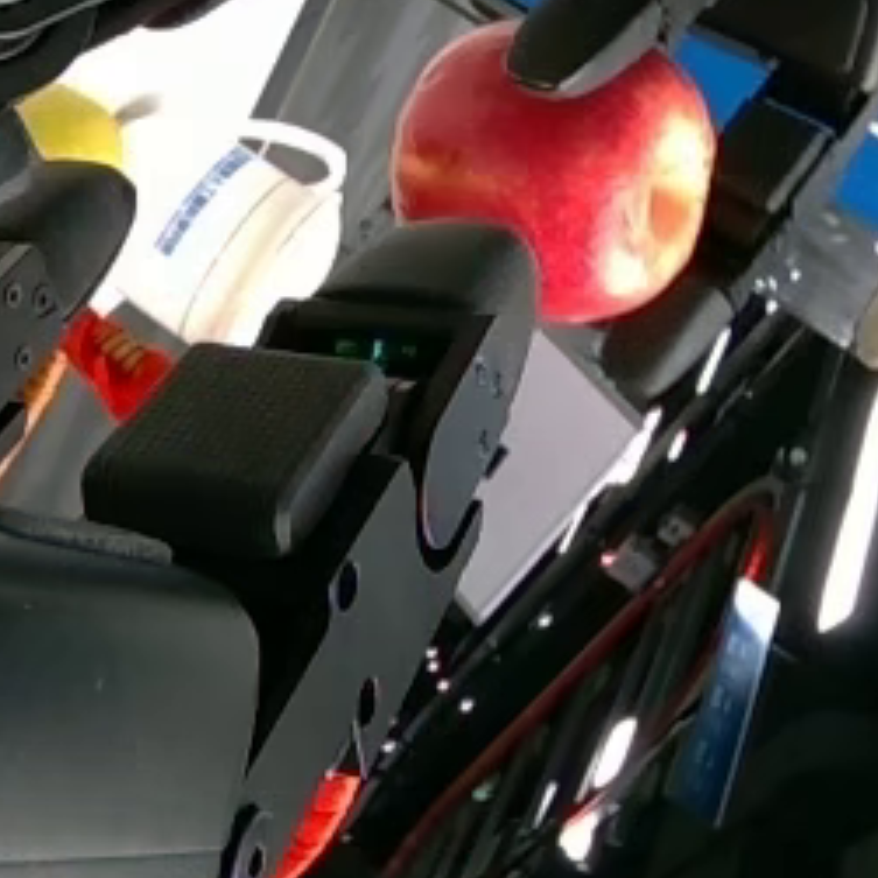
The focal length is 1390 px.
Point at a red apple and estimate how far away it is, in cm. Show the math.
Position in the image: (603, 176)
Edges: (398, 148), (703, 206)
Span in the image = √((703 - 398)² + (206 - 148)²) = 310 px
Actual span ≈ 7.5 cm
Depth = focal length · actual span / span in the image = 1390 · 7.5 / 310 = 33.6 cm
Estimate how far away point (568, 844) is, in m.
4.583
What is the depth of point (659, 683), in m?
4.802
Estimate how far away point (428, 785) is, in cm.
565.8
